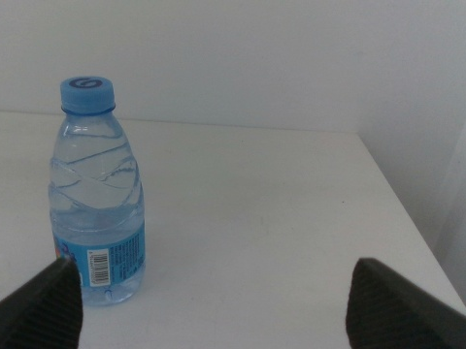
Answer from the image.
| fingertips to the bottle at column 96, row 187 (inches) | 7.2 |
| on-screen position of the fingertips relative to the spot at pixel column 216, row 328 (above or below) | above |
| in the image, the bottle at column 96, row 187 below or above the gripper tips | above |
